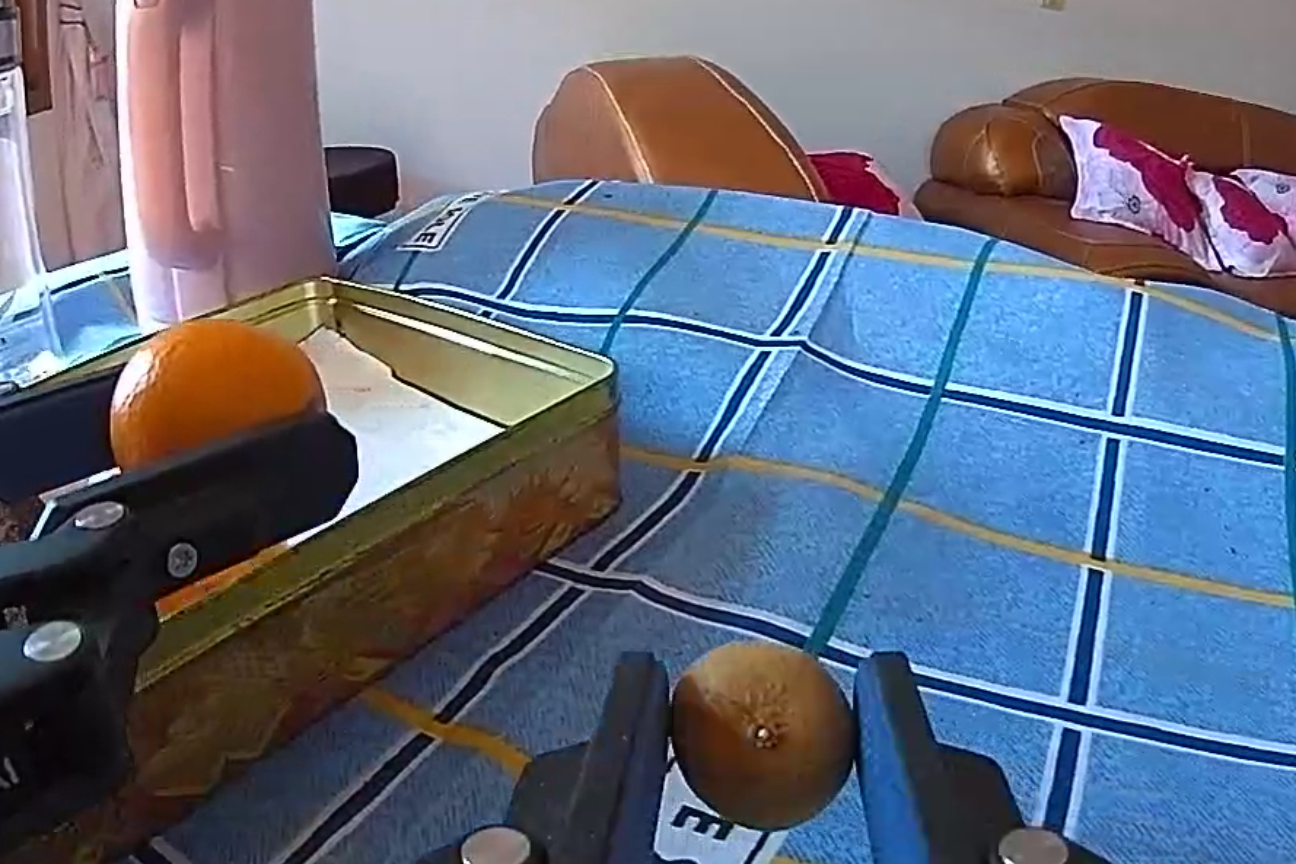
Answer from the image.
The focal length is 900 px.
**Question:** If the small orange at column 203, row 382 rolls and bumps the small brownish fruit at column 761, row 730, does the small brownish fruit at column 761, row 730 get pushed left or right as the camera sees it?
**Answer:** Right.

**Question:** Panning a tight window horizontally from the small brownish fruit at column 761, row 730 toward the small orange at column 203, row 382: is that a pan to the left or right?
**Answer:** Left.

